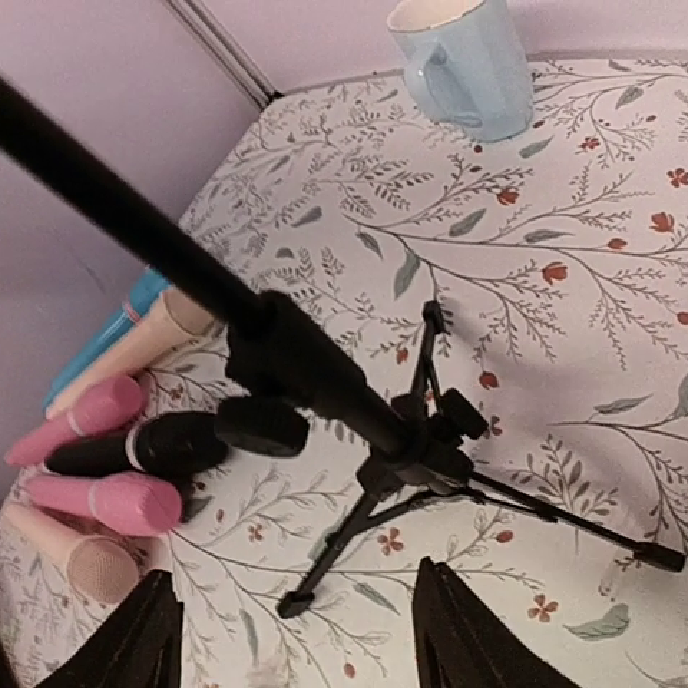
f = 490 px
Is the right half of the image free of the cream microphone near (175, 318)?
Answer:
Yes.
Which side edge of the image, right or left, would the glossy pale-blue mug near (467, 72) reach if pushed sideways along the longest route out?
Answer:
Left.
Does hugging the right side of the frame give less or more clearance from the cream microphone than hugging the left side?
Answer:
More.
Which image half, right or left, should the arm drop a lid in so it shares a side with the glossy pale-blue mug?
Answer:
Right.
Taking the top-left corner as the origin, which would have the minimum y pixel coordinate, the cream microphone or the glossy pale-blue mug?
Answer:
The glossy pale-blue mug.
